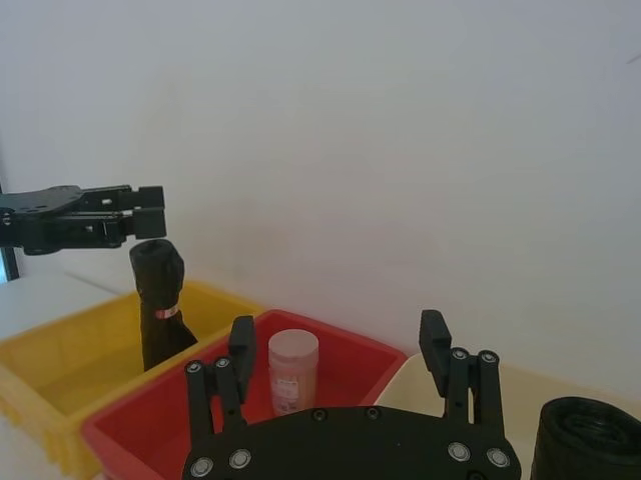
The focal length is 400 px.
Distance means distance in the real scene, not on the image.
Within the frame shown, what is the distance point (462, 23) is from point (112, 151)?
20.59 inches

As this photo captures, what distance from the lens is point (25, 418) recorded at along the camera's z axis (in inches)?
13.79

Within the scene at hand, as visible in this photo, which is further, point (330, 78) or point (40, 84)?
point (40, 84)

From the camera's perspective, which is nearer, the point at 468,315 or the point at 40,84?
the point at 468,315

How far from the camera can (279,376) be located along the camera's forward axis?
38.2 cm

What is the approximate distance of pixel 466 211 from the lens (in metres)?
0.362

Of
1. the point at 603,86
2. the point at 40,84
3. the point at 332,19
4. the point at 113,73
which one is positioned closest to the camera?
the point at 603,86

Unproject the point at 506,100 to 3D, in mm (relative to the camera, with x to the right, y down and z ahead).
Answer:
(151, -115, 321)

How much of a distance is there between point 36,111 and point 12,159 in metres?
0.163

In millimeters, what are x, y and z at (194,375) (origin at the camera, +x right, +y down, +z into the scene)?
(-46, 49, 143)

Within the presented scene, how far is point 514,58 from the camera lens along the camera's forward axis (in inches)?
12.27

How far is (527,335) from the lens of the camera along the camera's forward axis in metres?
0.362

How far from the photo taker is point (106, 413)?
1.016 feet

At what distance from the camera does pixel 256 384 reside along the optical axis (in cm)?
44.7

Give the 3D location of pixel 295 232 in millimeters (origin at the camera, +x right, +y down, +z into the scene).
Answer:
(-31, -9, 468)

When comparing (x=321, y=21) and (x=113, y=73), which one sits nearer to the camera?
(x=321, y=21)

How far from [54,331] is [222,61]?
1.197 ft

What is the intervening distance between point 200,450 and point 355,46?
0.371 m

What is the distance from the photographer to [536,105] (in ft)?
1.019

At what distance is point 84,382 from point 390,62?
47.6 cm

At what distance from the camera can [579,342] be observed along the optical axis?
1.117 feet

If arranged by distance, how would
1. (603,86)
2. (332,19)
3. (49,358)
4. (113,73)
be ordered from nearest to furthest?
(603,86)
(332,19)
(49,358)
(113,73)

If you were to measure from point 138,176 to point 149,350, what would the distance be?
27.7 cm
